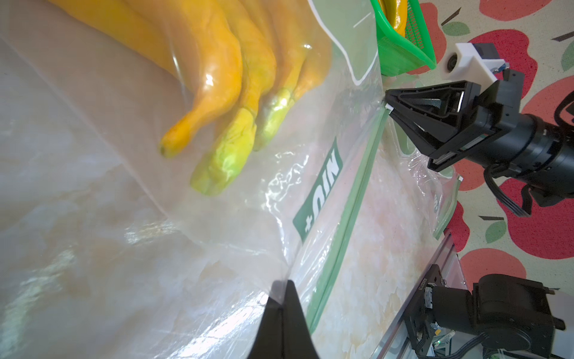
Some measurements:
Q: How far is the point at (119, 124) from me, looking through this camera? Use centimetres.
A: The point at (119, 124) sits about 13.3 cm away.
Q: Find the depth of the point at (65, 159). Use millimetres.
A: Estimated at 116 mm.
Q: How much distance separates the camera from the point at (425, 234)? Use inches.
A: Its depth is about 17.8 in.
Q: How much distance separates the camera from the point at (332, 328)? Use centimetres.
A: I'd say 22.0 cm.
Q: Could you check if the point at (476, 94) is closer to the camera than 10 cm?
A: nope
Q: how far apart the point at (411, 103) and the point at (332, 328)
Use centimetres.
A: approx 24.8 cm
